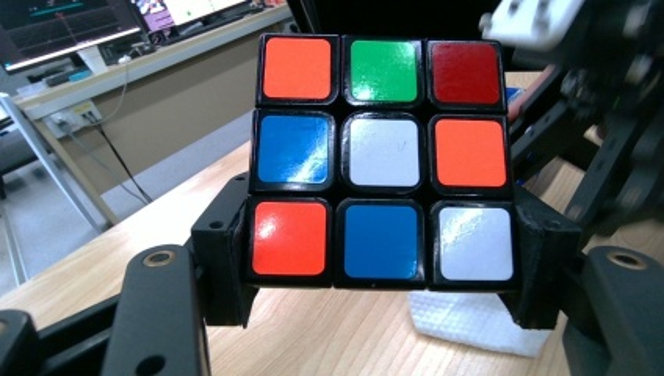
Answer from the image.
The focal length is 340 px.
From where the picture was taken, the point at (110, 86) is about 129.5 cm away.
From the wipe @ (470, 321) to the point at (32, 224) it is 278.5 cm.
The point at (143, 86) appears at a camera distance of 138.8 cm.
